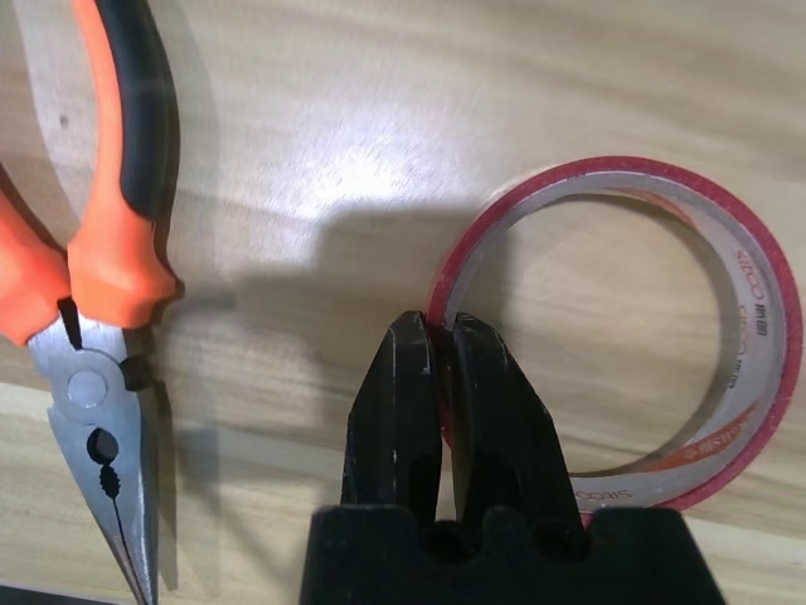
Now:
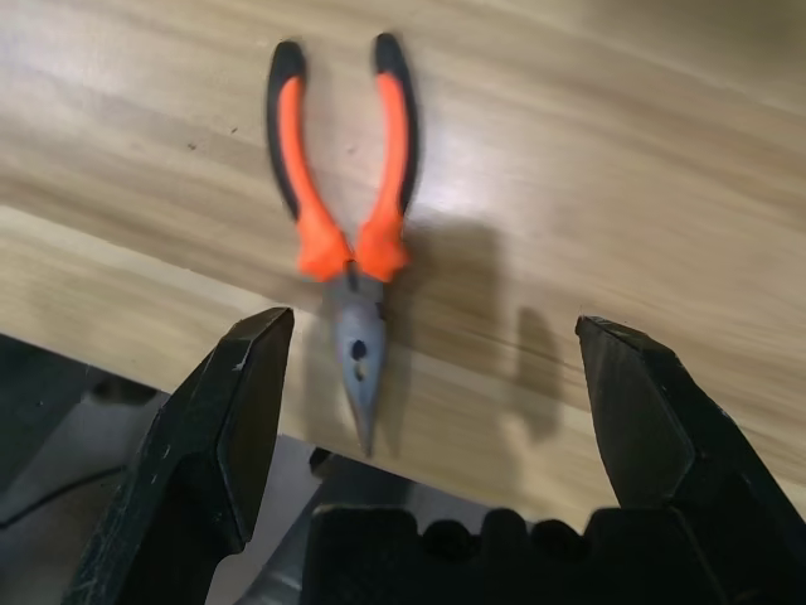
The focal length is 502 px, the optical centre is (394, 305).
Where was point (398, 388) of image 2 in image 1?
[200, 489]
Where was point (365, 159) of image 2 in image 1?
[88, 131]
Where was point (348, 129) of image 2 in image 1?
[51, 85]
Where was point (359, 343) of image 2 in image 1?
[101, 433]
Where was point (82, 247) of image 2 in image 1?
out of view
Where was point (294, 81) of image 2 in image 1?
out of view
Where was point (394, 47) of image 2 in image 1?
out of view
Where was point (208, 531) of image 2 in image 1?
on the gripper
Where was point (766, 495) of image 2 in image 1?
on the gripper
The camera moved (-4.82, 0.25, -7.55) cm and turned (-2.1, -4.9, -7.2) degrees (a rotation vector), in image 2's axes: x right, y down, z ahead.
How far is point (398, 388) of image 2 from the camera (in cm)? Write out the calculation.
Same point in image 1: (200, 489)
Lens distortion: small
Without the rotation = (200, 489) rotated by (2.1, 4.9, 7.2) degrees = (230, 441)
Shift in x = 230 − 398 = -168 px
Pixels from centre = 230 − 394 = -164 px
Depth = (focal length × move right − pixels from centre × move ahead) / shift = (502 × (-4.82) − (-164) × (-7.55)) / (-168) = (-2419.64 − 1238.2) / (-168) = -3657.84 / (-168) = 21.8 cm
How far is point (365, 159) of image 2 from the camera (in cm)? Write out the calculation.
Same point in image 1: (88, 131)
Lens distortion: small
Without the rotation = (88, 131) rotated by (2.1, 4.9, 7.2) degrees = (164, 85)
Shift in x = 164 − 365 = -201 px
Pixels from centre = 164 − 394 = -230 px
Depth = (focal length × move right − pixels from centre × move ahead) / shift = (502 × (-4.82) − (-230) × (-7.55)) / (-201) = (-2419.64 − 1736.5) / (-201) = -4156.14 / (-201) = 20.7 cm
